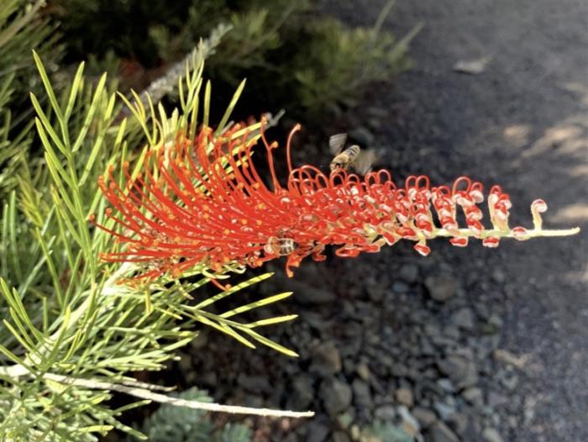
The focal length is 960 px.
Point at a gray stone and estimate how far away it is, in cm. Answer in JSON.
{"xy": [459, 370], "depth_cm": 68.2}
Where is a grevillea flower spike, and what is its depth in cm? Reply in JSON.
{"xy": [290, 216], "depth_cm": 33.9}
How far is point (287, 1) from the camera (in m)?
0.689
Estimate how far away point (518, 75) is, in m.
0.946
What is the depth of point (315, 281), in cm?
70.6
